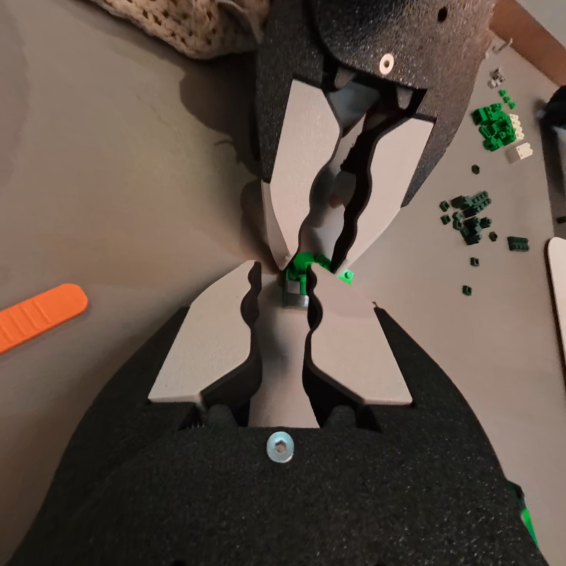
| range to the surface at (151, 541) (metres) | 0.038 |
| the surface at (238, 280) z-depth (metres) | 0.108 |
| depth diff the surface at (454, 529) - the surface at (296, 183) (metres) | -0.077 |
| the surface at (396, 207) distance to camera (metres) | 0.133 |
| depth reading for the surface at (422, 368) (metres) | 0.071 |
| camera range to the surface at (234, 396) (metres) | 0.070 |
